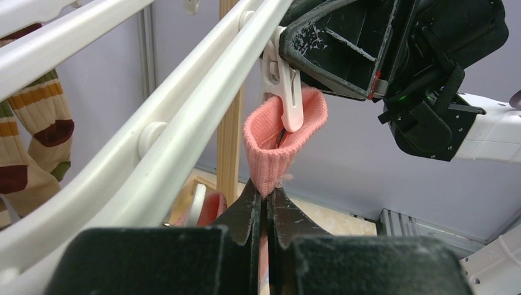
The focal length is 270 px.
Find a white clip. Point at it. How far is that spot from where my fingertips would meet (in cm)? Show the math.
Where the fingertips would meet: at (264, 182), depth ~ 14.9 cm
White clip: at (281, 76), depth ~ 13.2 cm
Ahead = object depth - fingertip depth = 13.2 - 14.9 = -1.7 cm
Right of the fingertips ~ 0.8 cm
Down from the fingertips ~ -5.5 cm
Straight-line distance = sqrt(ahead**2 + right**2 + down**2) = sqrt((-1.7)**2 + 0.8**2 + (-5.5)**2) = 5.8 cm
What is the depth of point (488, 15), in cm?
20.8
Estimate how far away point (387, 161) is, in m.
0.692
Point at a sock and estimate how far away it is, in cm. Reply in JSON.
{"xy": [270, 159], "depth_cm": 10.4}
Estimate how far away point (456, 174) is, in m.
0.658
